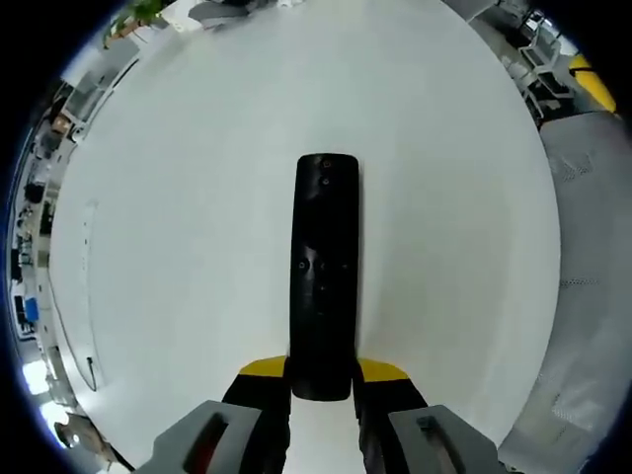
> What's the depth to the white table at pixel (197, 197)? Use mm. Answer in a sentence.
The distance between the lens and the white table at pixel (197, 197) is 131 millimetres.
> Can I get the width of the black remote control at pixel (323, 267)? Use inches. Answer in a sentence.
The width of the black remote control at pixel (323, 267) is 1.4 inches.
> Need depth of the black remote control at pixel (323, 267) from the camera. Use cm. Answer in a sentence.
Seen from the camera, the black remote control at pixel (323, 267) lies at a depth of 10.6 centimetres.
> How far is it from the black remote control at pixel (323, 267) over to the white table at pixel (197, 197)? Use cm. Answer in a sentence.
The Euclidean distance from the black remote control at pixel (323, 267) to the white table at pixel (197, 197) measures 11.0 centimetres.
